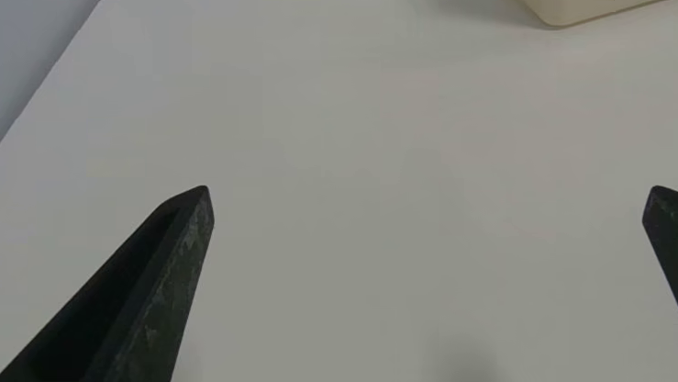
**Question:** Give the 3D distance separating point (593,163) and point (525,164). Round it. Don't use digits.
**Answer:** Three centimetres

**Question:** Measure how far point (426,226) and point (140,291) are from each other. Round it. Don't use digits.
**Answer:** Seventeen centimetres

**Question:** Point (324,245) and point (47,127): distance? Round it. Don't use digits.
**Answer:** Twenty-three centimetres

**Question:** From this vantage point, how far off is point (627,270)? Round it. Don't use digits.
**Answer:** Twenty-one centimetres

